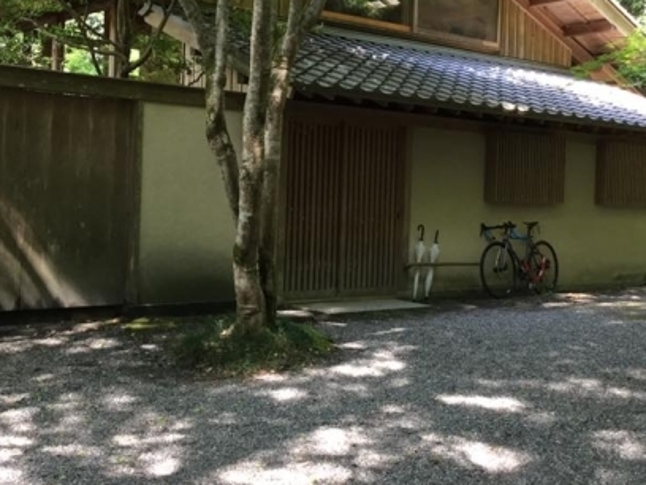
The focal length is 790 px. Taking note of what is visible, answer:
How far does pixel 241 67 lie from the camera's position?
23.0 ft

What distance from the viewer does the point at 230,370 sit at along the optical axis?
5254 millimetres

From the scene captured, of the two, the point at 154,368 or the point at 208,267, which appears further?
the point at 208,267

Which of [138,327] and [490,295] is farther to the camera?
[490,295]

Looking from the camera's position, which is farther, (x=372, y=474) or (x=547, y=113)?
(x=547, y=113)

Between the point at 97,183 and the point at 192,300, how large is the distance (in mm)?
1359

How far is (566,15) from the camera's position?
12631 mm

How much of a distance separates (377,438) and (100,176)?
3.69m

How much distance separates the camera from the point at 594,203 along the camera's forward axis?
37.0ft

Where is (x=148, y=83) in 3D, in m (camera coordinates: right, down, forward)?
(-1.50, -1.36, 6.66)

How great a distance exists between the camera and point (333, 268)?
868cm

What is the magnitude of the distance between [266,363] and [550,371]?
1880 millimetres

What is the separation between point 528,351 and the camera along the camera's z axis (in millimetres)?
6077

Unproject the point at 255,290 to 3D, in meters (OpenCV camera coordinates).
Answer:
(-0.47, 0.33, 5.51)

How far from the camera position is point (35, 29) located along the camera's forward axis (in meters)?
8.68

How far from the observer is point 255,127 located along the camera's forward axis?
531 cm

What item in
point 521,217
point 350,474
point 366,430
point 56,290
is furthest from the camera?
point 521,217

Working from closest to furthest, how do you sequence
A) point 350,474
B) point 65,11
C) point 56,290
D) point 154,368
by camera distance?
point 350,474 → point 154,368 → point 56,290 → point 65,11

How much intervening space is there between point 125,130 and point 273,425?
11.4ft

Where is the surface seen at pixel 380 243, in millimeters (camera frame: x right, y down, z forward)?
(650, 4, 9102)

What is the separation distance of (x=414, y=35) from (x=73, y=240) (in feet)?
20.9

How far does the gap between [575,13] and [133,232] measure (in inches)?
342

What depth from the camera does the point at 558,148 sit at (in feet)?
34.7
